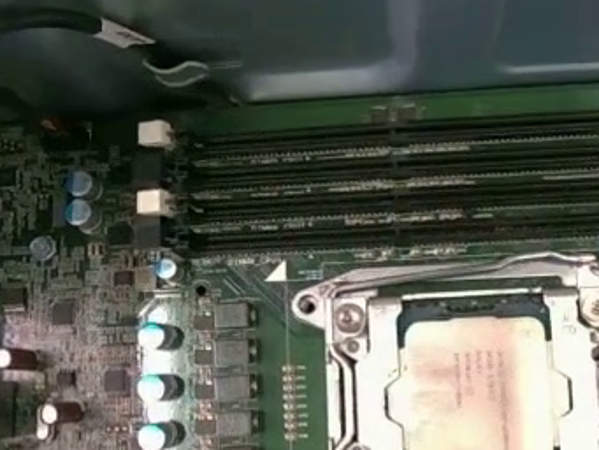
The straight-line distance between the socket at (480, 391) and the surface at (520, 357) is 1.4 cm.
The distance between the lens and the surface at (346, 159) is 21.0 cm.
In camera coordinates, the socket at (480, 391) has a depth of 18.5 cm.
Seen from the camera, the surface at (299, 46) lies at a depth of 19.5 cm.
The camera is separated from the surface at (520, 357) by 18.5 cm.
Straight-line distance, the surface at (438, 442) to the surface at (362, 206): 7.1 cm.
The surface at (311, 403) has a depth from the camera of 19.9 cm.
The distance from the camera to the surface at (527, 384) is 18.4 cm.
